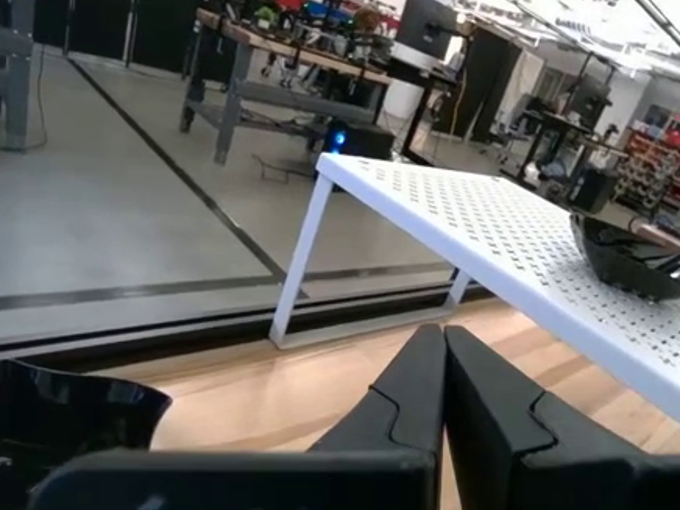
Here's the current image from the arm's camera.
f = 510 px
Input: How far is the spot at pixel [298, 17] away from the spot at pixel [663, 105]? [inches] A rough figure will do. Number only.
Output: 109
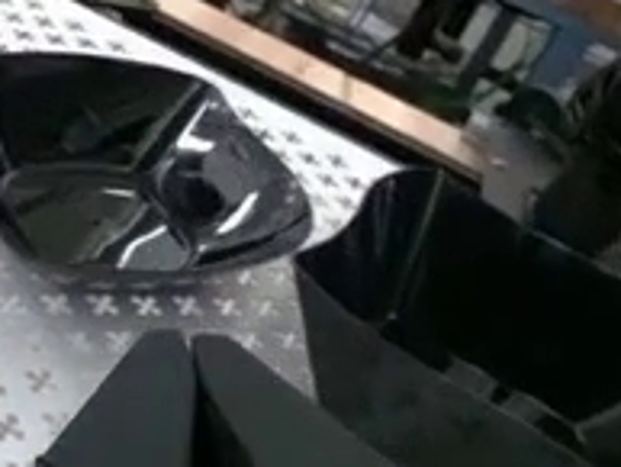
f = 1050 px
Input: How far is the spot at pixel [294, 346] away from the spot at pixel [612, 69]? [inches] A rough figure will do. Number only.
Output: 19
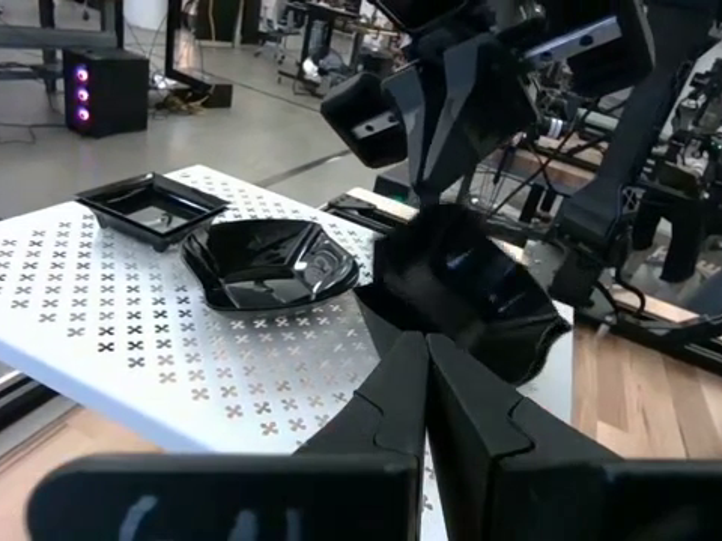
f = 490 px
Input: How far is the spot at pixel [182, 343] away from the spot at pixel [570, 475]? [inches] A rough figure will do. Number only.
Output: 9
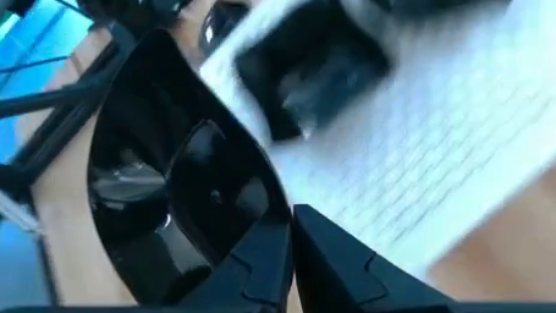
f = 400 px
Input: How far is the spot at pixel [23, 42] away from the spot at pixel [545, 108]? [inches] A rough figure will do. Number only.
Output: 129
